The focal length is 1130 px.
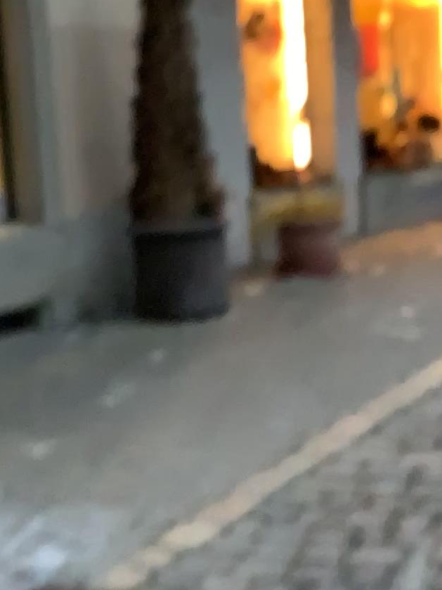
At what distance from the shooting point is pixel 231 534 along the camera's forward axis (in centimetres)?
343

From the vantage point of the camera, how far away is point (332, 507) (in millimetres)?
3545

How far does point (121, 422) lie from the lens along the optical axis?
4428 millimetres

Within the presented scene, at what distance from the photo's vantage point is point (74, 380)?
504 centimetres
